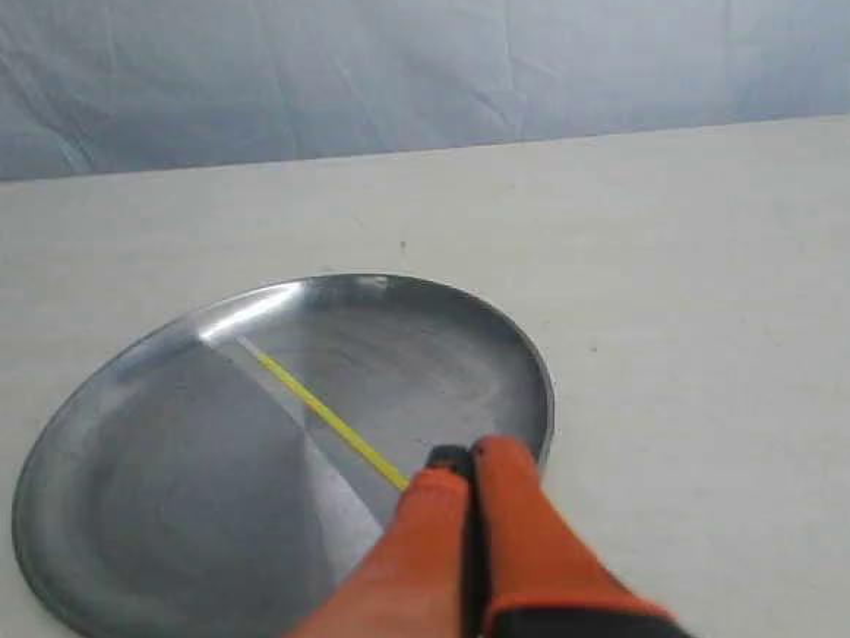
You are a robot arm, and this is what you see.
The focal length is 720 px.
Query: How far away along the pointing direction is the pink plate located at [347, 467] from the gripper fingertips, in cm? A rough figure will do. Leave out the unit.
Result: not in frame
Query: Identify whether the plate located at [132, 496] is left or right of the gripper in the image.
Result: left
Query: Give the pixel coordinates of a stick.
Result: [324, 416]
